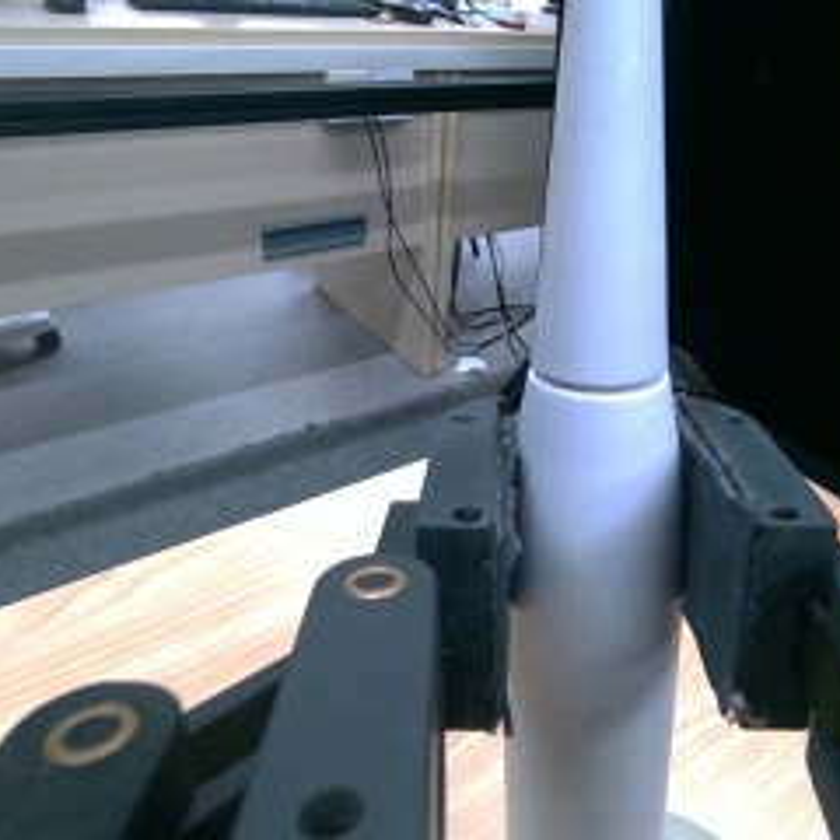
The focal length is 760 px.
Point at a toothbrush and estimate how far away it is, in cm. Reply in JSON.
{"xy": [603, 526], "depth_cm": 9.2}
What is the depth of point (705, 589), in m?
0.09
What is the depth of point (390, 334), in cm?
185.1
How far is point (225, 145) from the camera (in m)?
1.25
